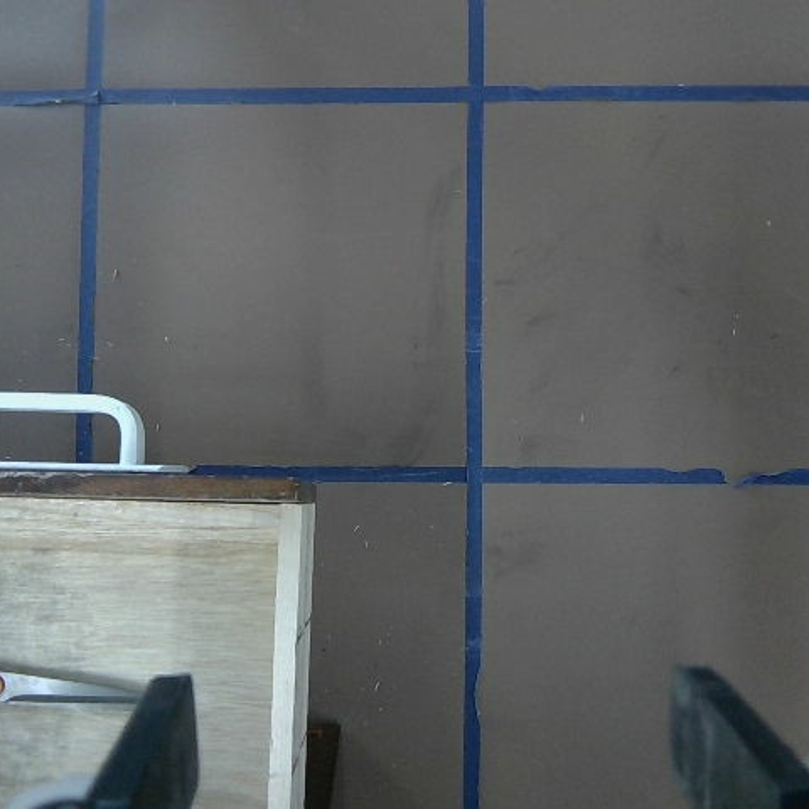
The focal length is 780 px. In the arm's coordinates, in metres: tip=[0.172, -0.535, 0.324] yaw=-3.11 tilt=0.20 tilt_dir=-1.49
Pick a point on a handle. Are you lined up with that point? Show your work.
Handle: pixel (135, 439)
Where the gripper would land: (401, 548)
Gap right in the picture ≈ -0.116 m
Gap up in the picture ≈ 0.063 m
Picture right, in the arm's axes = (cos(yaw), sin(yaw)) = (cos(-3.11), sin(-3.11)) = (-1.000, -0.032)
Picture up, in the arm's axes = (-sin(yaw), cos(yaw)) = (0.032, -1.000)
Move = gap right · picture right + gap up · picture up = -0.116 · (-1.000, -0.032) + 0.063 · (0.032, -1.000) = (0.118, -0.059) m
Goal = tip + move = (0.172, -0.535) + (0.118, -0.059) = (0.290, -0.594) m
Distance to move = √(0.118² + (-0.059)²) = 0.132 m
Lined up (within 0.02 m)? 0.132 ≥ 0.02, so no
